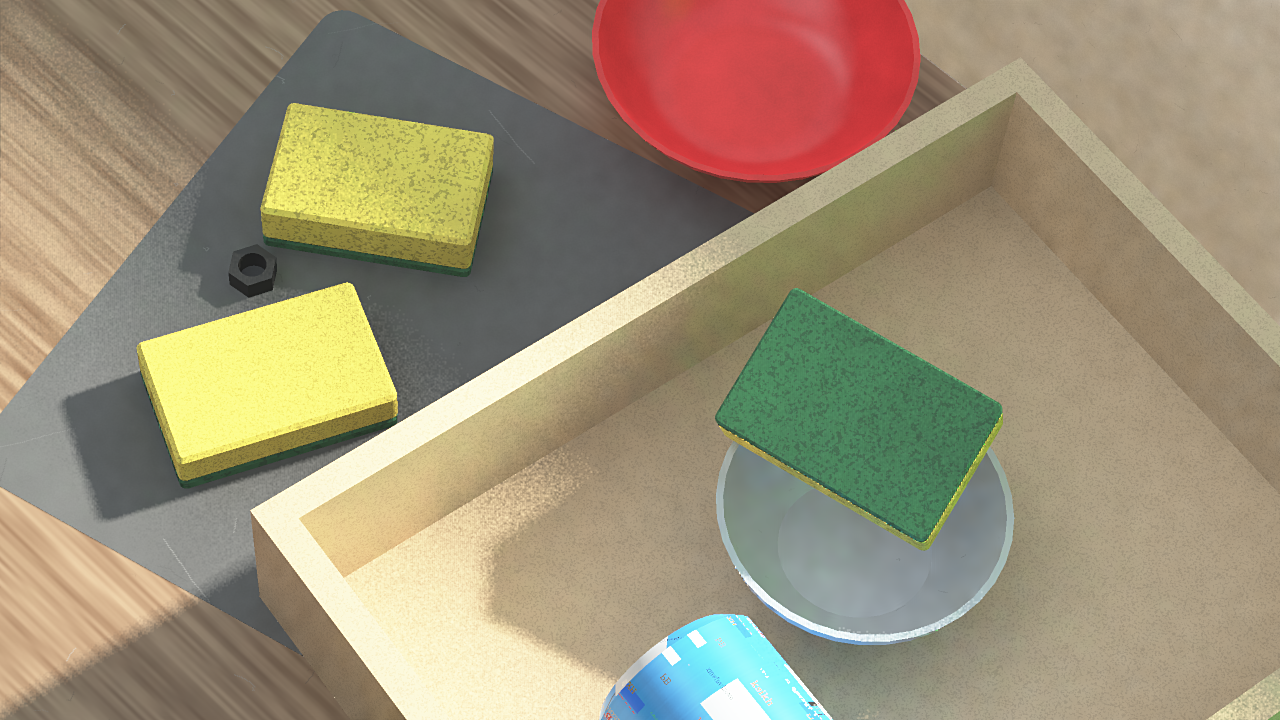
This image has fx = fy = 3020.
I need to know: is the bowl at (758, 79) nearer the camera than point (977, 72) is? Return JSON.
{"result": true}
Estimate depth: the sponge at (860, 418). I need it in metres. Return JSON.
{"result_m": 1.22}
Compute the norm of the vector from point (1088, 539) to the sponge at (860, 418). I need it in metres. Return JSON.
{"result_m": 0.14}
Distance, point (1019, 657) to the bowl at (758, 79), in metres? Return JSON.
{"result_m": 0.31}
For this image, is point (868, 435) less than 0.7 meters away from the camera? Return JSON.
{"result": false}
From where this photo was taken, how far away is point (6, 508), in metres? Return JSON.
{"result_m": 1.27}
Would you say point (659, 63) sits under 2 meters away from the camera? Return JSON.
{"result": true}
